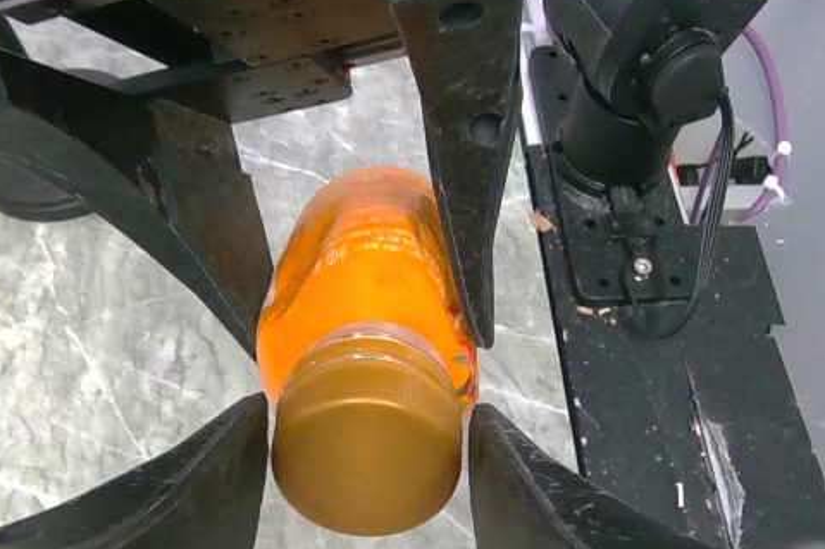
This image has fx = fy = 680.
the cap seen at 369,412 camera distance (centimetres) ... 13.0
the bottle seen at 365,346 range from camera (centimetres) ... 14.2
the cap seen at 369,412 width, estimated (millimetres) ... 37
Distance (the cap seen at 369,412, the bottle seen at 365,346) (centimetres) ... 1.7
